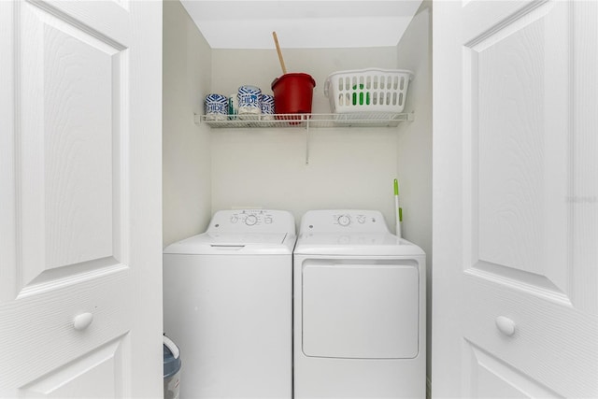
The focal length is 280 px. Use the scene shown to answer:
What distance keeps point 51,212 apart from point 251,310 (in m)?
1.01

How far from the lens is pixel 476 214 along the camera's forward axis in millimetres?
649

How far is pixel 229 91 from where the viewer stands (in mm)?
2133

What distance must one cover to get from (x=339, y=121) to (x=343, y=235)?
760 mm

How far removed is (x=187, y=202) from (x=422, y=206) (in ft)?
4.68

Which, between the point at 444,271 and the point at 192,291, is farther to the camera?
the point at 192,291

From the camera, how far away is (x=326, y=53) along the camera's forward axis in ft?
6.97

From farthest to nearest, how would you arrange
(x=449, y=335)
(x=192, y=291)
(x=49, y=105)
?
(x=192, y=291), (x=449, y=335), (x=49, y=105)

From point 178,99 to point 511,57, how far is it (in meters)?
1.58

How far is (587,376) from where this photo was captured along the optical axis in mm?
449

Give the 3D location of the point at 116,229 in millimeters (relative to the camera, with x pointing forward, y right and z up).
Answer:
(692, -444, -73)

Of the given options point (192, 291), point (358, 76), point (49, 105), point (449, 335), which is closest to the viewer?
point (49, 105)

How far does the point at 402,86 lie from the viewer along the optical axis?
179 centimetres

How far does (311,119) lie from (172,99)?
0.91 meters

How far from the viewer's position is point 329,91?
1.90 metres

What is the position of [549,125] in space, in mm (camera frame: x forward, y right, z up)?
(503, 443, 130)

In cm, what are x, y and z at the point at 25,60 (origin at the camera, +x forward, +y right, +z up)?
(51, -49, 25)

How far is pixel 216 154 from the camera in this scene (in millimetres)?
2143

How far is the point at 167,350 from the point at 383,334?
0.99 meters

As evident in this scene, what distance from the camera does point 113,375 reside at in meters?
0.69

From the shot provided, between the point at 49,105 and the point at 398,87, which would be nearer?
the point at 49,105

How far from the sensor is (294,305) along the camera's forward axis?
1421 millimetres

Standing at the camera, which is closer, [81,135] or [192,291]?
[81,135]
